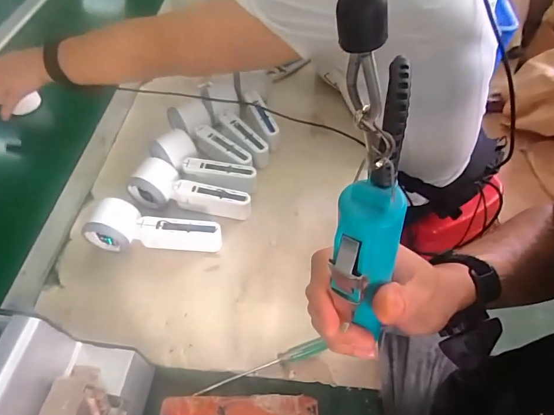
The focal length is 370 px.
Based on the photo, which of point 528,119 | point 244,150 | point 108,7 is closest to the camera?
point 244,150

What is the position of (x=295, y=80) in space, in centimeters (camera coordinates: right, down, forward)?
(3.2, -22.7, 66.3)

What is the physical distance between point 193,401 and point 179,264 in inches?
6.71

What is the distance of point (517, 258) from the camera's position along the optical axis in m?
0.355

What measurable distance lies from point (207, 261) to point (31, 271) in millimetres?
219

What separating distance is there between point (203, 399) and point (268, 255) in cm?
18.0

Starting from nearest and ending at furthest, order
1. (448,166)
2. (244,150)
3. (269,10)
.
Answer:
(269,10) < (244,150) < (448,166)

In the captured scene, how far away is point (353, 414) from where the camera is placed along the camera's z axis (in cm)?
36.5

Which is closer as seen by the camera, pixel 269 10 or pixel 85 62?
pixel 269 10

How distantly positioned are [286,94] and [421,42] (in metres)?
0.236

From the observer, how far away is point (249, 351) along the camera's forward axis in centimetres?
39.9

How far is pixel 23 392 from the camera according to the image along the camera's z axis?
28.6 centimetres

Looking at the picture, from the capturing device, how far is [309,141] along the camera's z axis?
0.578 metres

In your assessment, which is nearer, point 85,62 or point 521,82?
point 85,62

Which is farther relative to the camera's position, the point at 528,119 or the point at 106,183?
the point at 528,119

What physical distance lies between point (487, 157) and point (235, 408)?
0.652 m

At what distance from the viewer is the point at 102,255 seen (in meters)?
0.468

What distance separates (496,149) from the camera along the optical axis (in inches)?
28.57

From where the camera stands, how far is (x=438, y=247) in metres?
0.791

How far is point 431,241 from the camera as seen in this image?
80.1 cm

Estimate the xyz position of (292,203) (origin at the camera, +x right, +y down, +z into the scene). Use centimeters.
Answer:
(2.1, -0.5, 50.9)

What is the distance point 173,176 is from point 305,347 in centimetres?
28.3

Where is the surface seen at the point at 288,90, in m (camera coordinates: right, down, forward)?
(0.019, -0.204, 0.649)
